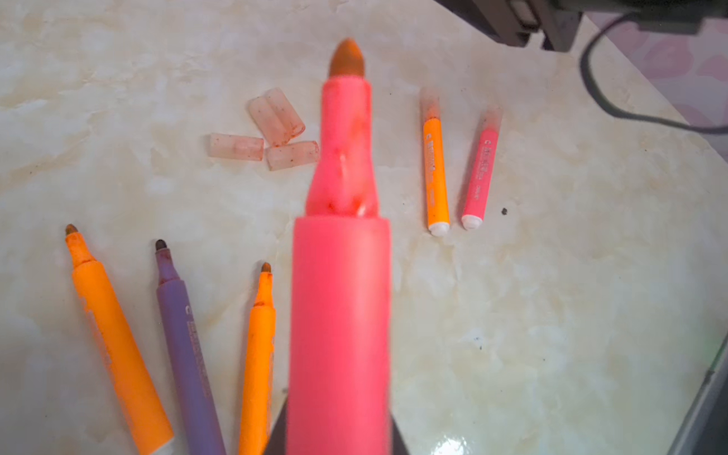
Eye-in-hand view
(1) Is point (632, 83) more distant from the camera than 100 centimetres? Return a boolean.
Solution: False
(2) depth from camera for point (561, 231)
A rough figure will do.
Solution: Point (561, 231) has a depth from the camera of 35 centimetres.
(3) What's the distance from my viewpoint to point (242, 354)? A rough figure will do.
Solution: Seen from the camera, point (242, 354) lies at a depth of 21 centimetres.
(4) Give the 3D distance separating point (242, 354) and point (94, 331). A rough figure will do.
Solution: Measured in 3D, the distance from point (242, 354) to point (94, 331) is 7 centimetres.
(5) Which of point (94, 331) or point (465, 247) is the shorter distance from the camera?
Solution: Of point (94, 331) and point (465, 247), the one in front from the camera's view is point (94, 331).
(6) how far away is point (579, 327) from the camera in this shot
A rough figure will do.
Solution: The image puts point (579, 327) at a depth of 31 centimetres.
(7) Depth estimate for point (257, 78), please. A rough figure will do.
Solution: The distance from the camera to point (257, 78) comes out to 29 centimetres.
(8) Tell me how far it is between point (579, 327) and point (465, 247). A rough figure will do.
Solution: The actual distance between point (579, 327) and point (465, 247) is close to 10 centimetres.
